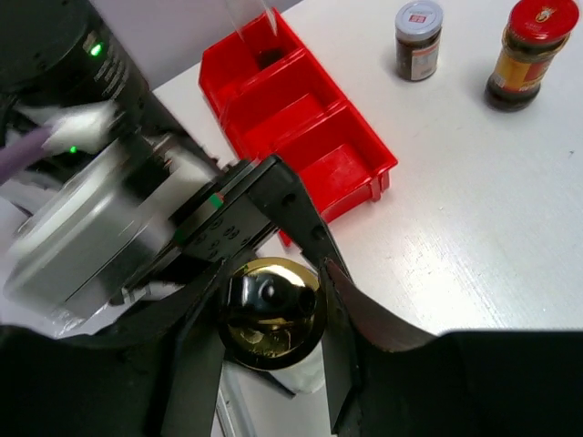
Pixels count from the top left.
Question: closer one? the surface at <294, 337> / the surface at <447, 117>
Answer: the surface at <294, 337>

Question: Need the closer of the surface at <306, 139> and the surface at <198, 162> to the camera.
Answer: the surface at <198, 162>

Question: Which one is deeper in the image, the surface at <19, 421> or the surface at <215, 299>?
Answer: the surface at <215, 299>

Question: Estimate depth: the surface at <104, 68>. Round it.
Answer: 0.15 m

